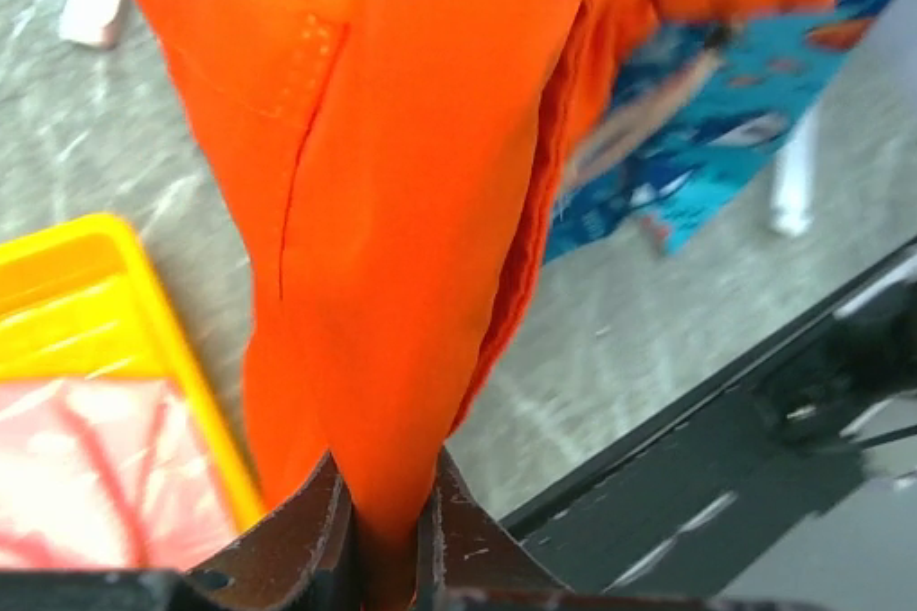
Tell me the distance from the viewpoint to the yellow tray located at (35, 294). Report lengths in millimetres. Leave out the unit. 426
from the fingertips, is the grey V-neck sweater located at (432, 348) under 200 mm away no grey V-neck sweater in view
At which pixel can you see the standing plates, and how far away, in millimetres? no standing plates in view
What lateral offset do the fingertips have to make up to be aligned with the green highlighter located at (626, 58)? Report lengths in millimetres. not in view
